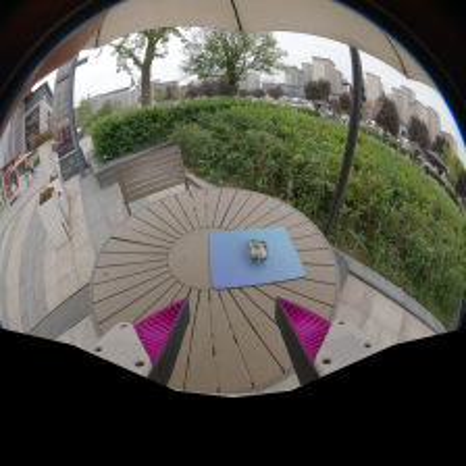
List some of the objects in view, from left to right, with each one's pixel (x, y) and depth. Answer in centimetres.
- brown wooden bench: [157, 169]; 110.9 cm
- blue mat: [229, 265]; 50.8 cm

